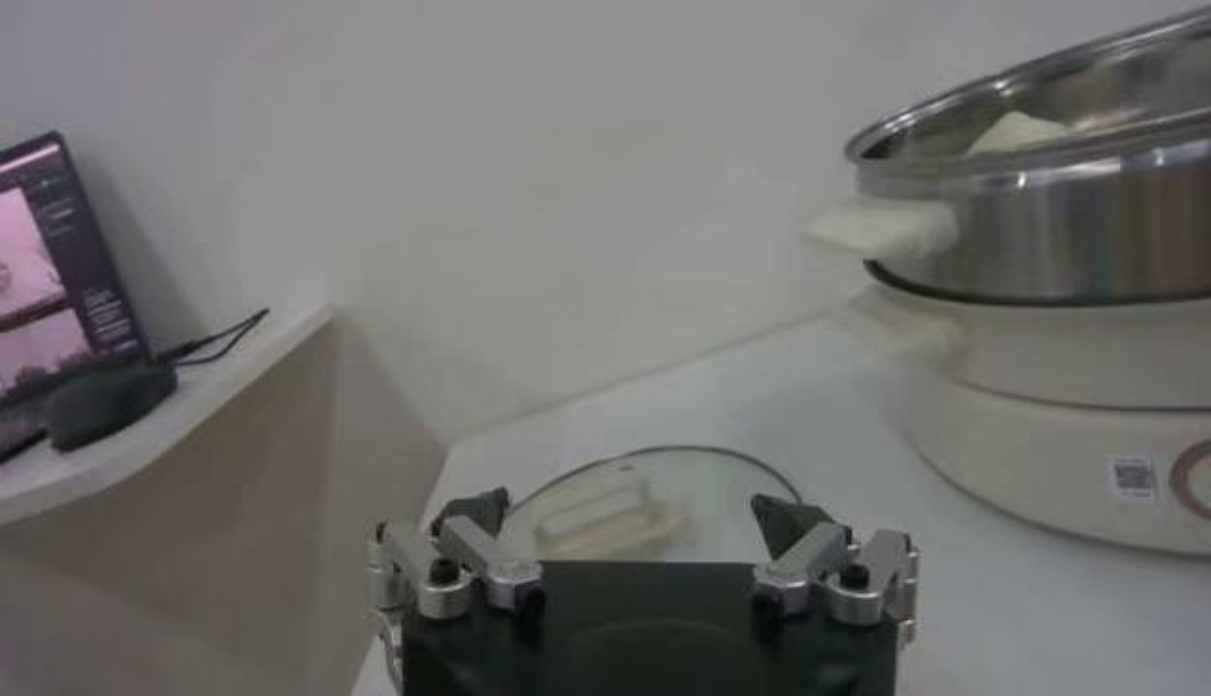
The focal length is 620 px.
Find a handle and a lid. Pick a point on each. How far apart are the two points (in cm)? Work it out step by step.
Handle: at (877, 227), depth ~ 30.9 cm
Lid: at (649, 505), depth ~ 42.6 cm
Offset in the image plane ~ 19.8 cm
Depth offset = 42.6 - 30.9 = 11.7 cm
Straight-line distance = sqrt(offset in the image plane**2 + depth offset**2) = sqrt(19.8**2 + 11.7**2) = 23.0 cm
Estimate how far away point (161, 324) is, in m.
0.697
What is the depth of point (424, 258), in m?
0.679
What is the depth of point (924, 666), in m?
0.305
